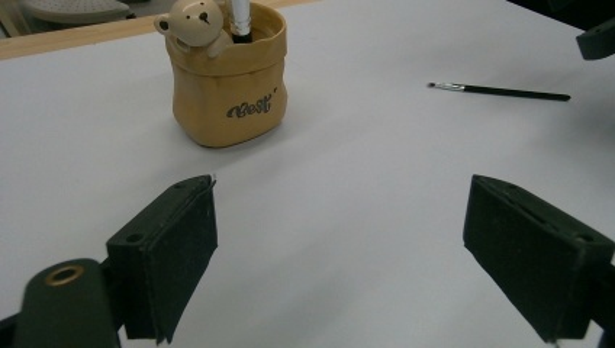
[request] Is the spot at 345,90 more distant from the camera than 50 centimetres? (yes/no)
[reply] No.
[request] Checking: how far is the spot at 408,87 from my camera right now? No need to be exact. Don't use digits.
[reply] Thirty-one centimetres.
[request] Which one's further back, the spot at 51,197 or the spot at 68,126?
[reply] The spot at 68,126.
